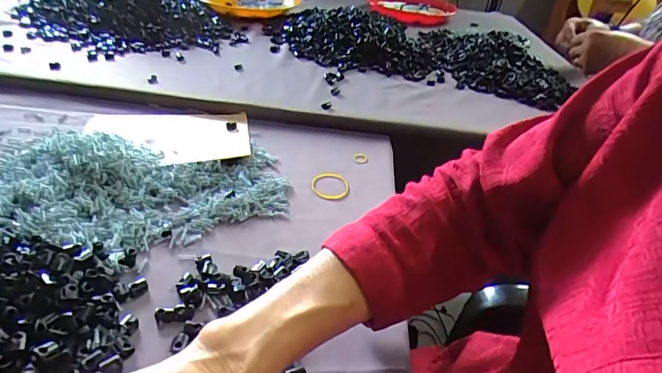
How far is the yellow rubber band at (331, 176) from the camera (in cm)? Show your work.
Edges: (310, 186), (349, 186)
True span ~ 4.6 cm
Span in the image = 349 - 310 = 39 px
Focal length ~ 430 px
Distance = focal length * true span / span in the image = 430 * 4.6 / 39 = 50.7 cm
